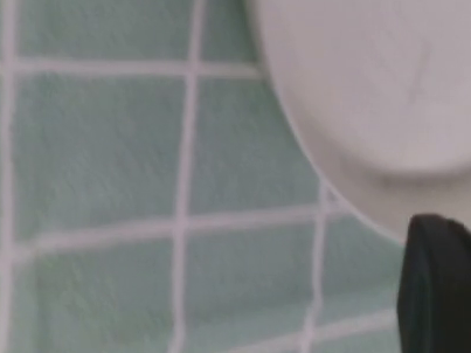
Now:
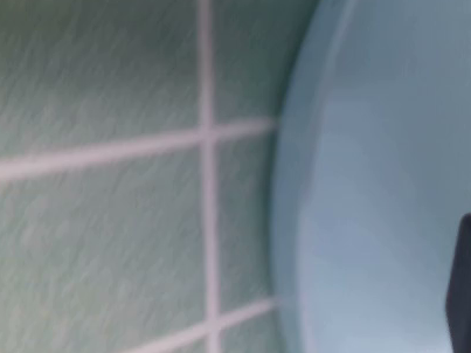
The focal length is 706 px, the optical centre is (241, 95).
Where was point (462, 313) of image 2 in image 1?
on the gripper
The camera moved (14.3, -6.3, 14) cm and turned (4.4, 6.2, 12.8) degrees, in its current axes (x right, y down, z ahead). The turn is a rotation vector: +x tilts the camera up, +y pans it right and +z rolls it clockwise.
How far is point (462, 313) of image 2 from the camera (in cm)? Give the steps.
In image 1: it moves with the camera, so can't triangulate
Depth by eye ≈ 11.0 cm
